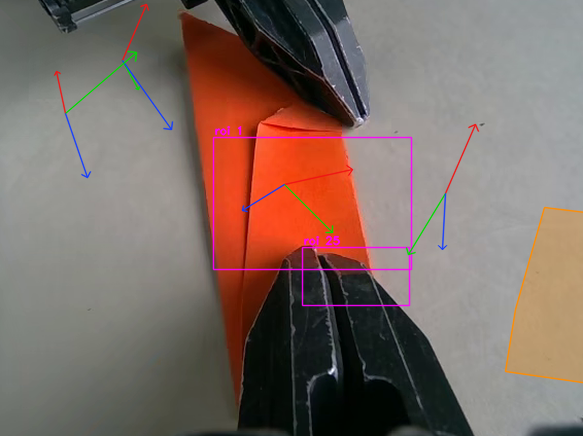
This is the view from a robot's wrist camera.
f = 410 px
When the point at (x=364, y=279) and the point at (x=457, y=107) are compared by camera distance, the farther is the point at (x=457, y=107).
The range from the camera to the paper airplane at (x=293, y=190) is 120 mm.
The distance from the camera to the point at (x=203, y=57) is 148 mm.
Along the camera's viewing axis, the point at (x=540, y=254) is 103 mm out.
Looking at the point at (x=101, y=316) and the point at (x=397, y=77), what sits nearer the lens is the point at (x=101, y=316).
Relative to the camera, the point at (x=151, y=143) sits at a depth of 134 mm.
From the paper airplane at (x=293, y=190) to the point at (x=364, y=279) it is 44 mm.
